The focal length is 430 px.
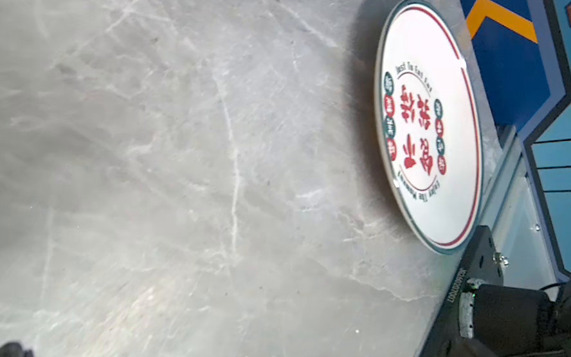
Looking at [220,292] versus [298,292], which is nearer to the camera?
[220,292]

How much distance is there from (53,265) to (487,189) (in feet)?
1.600

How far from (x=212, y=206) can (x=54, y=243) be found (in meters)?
0.077

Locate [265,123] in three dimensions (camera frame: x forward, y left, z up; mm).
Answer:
(248, 13, 31)

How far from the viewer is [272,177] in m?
0.250

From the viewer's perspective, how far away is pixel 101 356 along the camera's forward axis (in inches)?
6.72

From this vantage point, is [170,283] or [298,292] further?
[298,292]

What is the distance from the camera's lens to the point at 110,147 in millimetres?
175

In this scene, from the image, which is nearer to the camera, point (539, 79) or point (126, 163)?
point (126, 163)

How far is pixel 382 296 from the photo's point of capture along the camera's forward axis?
1.096 feet

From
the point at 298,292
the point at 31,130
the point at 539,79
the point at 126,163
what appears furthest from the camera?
the point at 539,79

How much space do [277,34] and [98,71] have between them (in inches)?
4.85

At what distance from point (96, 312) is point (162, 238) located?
38 millimetres

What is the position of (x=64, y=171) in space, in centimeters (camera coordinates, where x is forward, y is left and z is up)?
(16.0, 8.6, 0.3)

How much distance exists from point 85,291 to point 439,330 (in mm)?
308

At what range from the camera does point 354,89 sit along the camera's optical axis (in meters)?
0.325

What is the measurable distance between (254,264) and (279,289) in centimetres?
2.4

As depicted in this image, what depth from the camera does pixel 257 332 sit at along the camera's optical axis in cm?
23.6

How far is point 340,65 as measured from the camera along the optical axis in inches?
12.28

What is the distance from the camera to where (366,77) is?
0.339 metres

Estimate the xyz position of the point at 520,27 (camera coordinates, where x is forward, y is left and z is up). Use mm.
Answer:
(576, -301, 187)

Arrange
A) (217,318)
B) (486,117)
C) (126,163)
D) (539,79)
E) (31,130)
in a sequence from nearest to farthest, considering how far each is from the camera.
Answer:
(31,130) → (126,163) → (217,318) → (486,117) → (539,79)

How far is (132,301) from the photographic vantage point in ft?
0.595
